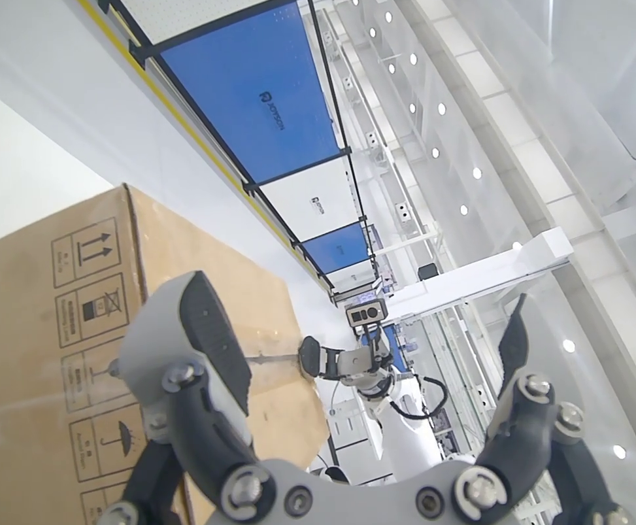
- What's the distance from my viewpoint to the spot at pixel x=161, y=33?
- 2.06 meters
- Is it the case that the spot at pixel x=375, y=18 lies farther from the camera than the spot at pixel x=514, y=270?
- yes
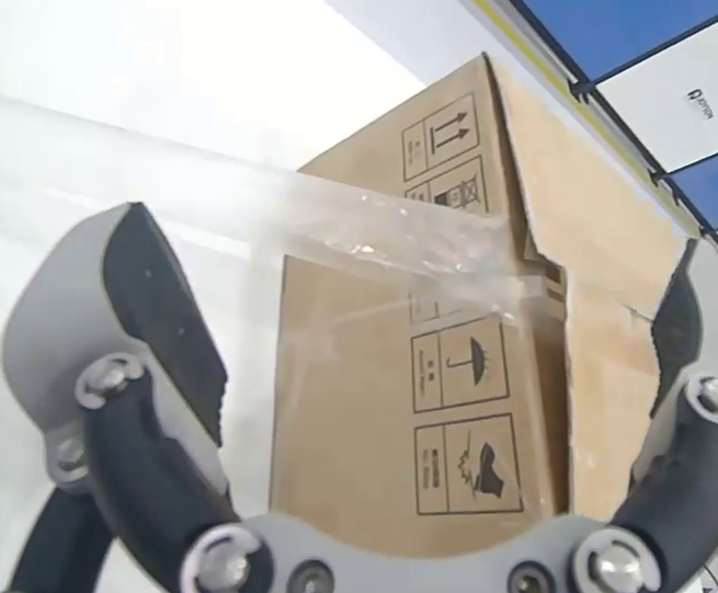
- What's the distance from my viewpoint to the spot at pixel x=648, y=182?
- 3.84 meters
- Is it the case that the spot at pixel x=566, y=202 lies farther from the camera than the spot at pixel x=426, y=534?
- yes
